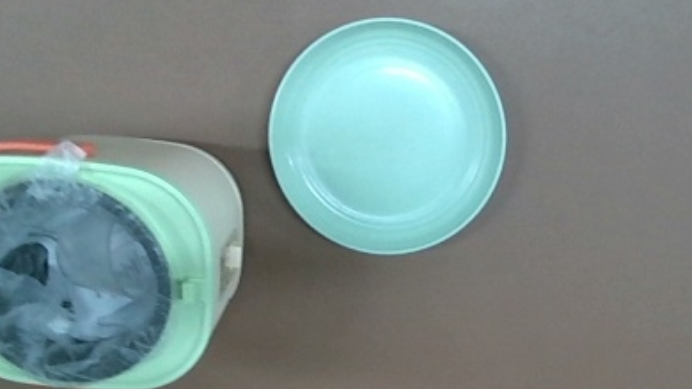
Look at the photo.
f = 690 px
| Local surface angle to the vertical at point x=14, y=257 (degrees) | 82 |
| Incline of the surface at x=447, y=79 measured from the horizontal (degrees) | 16 |
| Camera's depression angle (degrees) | 77 |
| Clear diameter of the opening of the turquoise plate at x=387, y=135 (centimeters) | 18 |
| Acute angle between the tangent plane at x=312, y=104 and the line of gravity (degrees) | 72 |
